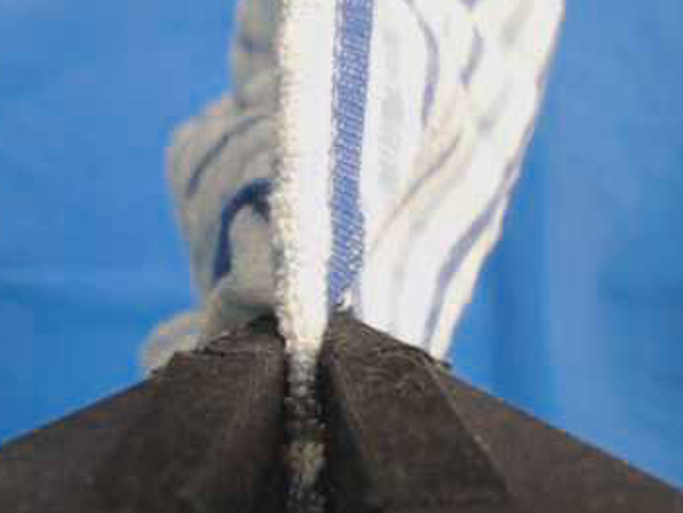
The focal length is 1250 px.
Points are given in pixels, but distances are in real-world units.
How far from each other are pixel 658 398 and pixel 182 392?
0.506 metres

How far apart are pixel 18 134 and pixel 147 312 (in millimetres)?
125

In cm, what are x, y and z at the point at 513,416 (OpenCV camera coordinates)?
(1.6, 1.5, 11.6)

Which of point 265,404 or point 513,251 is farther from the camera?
point 513,251

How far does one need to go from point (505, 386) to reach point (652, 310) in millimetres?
86

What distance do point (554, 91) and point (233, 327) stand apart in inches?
21.48

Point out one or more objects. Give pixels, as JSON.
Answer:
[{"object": "hem", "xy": [304, 89]}]

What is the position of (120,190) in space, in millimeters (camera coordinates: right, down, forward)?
(-112, -33, 631)

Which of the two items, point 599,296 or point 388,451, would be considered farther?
point 599,296

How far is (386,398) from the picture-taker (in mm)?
121

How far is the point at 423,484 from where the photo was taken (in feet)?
0.319

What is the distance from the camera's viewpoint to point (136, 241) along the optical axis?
61.8 cm

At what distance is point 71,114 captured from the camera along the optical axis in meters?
0.652

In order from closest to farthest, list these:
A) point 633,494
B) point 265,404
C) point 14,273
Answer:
1. point 633,494
2. point 265,404
3. point 14,273

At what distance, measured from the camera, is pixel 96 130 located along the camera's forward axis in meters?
0.648

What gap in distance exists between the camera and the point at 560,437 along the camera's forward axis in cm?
11.0

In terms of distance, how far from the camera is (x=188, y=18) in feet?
2.250

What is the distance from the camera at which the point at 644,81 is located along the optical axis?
68.3 centimetres
